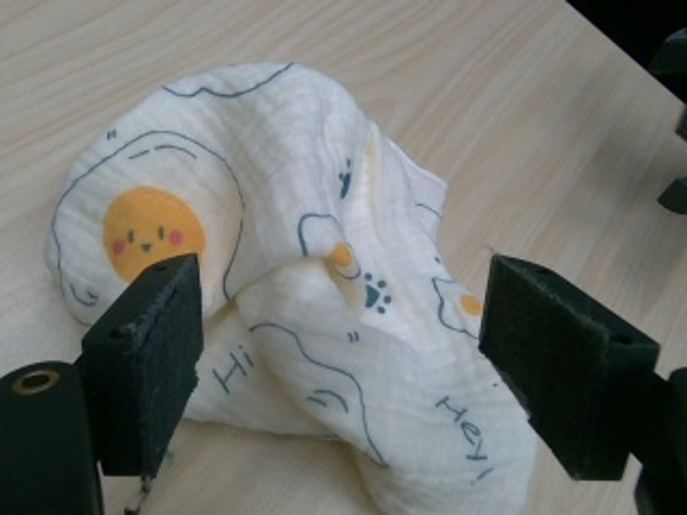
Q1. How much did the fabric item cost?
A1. Can't tell from the photo.

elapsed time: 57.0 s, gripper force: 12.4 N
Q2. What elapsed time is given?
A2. The elapsed time is 57.0 s.

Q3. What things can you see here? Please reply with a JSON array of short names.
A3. ["printed cloth", "black gripper jaws", "wood-grain surface"]

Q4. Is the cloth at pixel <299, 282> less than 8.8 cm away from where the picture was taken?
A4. no

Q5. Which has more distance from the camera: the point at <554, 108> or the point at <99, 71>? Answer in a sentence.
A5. The point at <554, 108> is deeper.

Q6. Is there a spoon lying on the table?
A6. No, there isn't.

